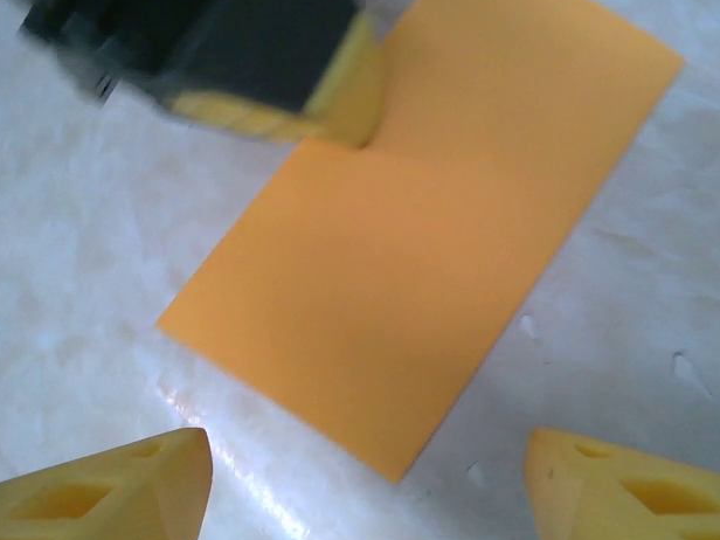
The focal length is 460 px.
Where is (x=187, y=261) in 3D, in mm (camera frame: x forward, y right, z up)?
(201, -75, 4)

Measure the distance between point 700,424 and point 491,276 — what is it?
8.2 centimetres

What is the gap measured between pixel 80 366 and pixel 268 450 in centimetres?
9.4

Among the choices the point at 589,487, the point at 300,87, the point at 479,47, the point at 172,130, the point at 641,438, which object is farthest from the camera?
the point at 172,130

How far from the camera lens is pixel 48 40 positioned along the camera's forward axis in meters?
0.119

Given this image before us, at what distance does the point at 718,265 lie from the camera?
15.8 centimetres

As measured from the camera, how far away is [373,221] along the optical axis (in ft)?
0.611

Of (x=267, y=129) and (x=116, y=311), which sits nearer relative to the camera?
(x=267, y=129)

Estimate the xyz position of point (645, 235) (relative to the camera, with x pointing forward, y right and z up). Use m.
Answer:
(0.165, 0.104, 0.013)

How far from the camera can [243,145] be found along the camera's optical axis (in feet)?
0.695

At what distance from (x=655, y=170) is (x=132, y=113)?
0.776ft

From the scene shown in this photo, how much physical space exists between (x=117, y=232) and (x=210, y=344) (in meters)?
0.075

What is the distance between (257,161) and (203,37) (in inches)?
3.85

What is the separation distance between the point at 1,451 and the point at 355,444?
15.4 centimetres

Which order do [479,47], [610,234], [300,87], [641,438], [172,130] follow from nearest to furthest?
[300,87], [641,438], [610,234], [479,47], [172,130]

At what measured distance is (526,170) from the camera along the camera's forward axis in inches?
7.09

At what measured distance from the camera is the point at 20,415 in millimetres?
197

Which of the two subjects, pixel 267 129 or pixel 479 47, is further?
pixel 479 47

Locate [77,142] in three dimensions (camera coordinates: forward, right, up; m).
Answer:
(0.233, -0.143, 0.065)

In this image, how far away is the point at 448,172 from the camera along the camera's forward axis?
18.6cm

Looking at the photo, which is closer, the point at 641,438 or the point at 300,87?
the point at 300,87

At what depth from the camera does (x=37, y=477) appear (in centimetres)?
7.0

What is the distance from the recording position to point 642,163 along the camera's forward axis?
0.567ft
